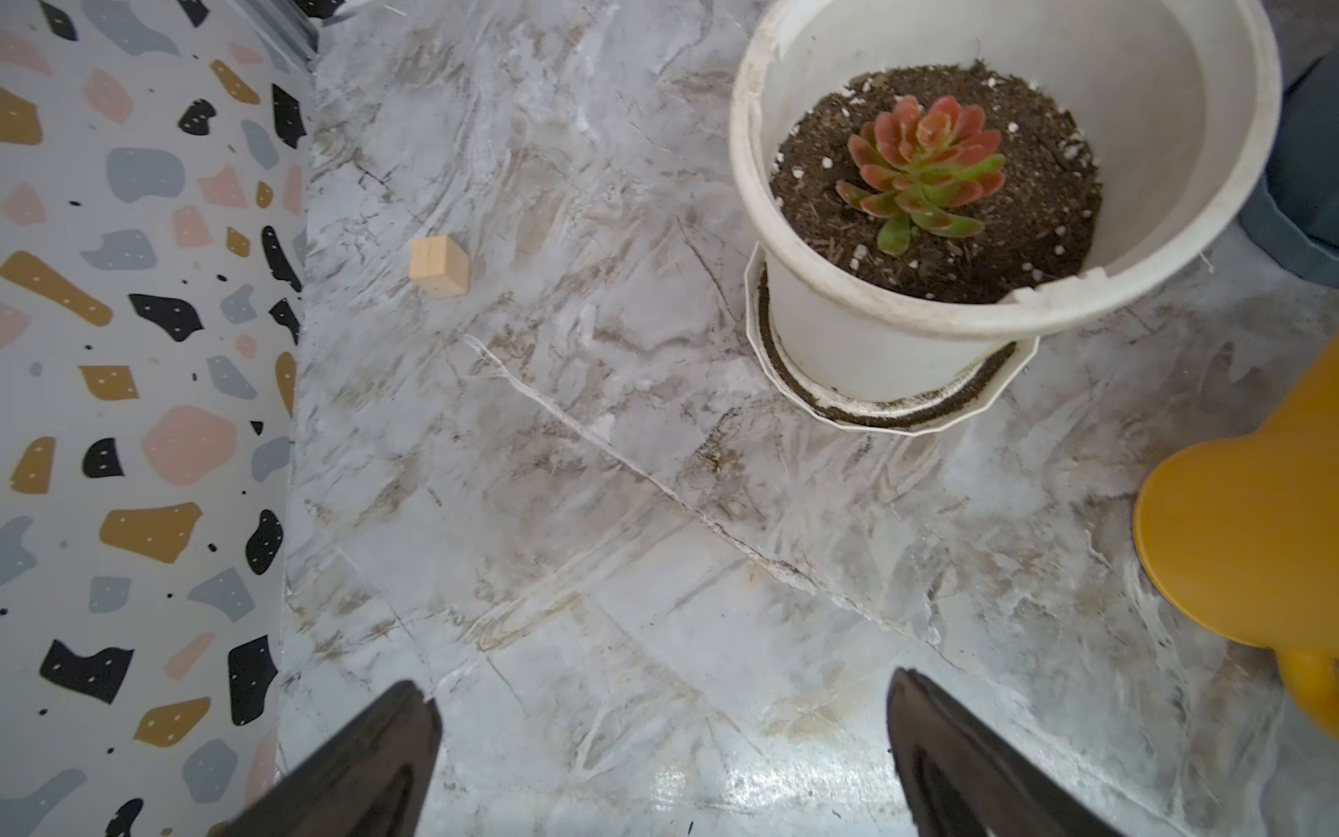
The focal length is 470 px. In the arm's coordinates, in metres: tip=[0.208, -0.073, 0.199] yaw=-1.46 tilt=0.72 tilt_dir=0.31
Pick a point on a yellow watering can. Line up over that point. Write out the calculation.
Yellow watering can: pixel (1211, 518)
Going straight down, the gripper lands at: (718, 604)
Error right in the picture: about 0.234 m
Error up in the picture: about 0.041 m
Picture right, in the arm's axes = (cos(yaw), sin(yaw)) = (cos(-1.46), sin(-1.46)) = (0.111, -0.994)
Picture up, in the arm's axes = (-sin(yaw), cos(yaw)) = (0.994, 0.111)
Move = error right * picture right + error up * picture up = 0.234 * (0.111, -0.994) + 0.041 * (0.994, 0.111) = (0.067, -0.228) m
Target = tip + move = (0.208, -0.073) + (0.067, -0.228) = (0.275, -0.301) m
Distance to move = sqrt(0.067^2 + (-0.228)^2) = 0.238 m
Lined up before the move (within 0.02 m)? 0.238 >= 0.02, so no
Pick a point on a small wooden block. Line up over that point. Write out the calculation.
Small wooden block: pixel (439, 263)
Going straight down, the gripper lands at: (718, 604)
Error right in the picture: about -0.192 m
Error up in the picture: about 0.220 m
Picture right, in the arm's axes = (cos(yaw), sin(yaw)) = (cos(-1.46), sin(-1.46)) = (0.111, -0.994)
Picture up, in the arm's axes = (-sin(yaw), cos(yaw)) = (0.994, 0.111)
Move = error right * picture right + error up * picture up = -0.192 * (0.111, -0.994) + 0.220 * (0.994, 0.111) = (0.197, 0.215) m
Target = tip + move = (0.208, -0.073) + (0.197, 0.215) = (0.405, 0.142) m
Distance to move = sqrt(0.197^2 + 0.215^2) = 0.292 m
Lined up before the move (within 0.02 m)? 0.292 >= 0.02, so no
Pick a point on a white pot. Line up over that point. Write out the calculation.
White pot: pixel (1160, 71)
Going straight down, the gripper lands at: (718, 604)
Error right in the picture: about 0.173 m
Error up in the picture: about 0.185 m
Picture right, in the arm's axes = (cos(yaw), sin(yaw)) = (cos(-1.46), sin(-1.46)) = (0.111, -0.994)
Picture up, in the arm's axes = (-sin(yaw), cos(yaw)) = (0.994, 0.111)
Move = error right * picture right + error up * picture up = 0.173 * (0.111, -0.994) + 0.185 * (0.994, 0.111) = (0.203, -0.151) m
Target = tip + move = (0.208, -0.073) + (0.203, -0.151) = (0.411, -0.224) m
Distance to move = sqrt(0.203^2 + (-0.151)^2) = 0.253 m
Lined up before the move (within 0.02 m)? 0.253 >= 0.02, so no
